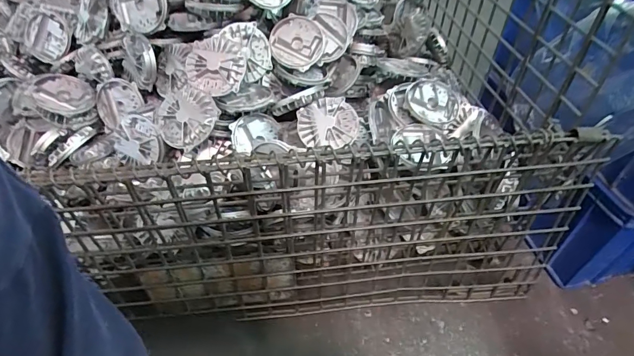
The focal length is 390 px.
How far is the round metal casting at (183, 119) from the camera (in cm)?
68.4
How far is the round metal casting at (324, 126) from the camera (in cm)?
68.6
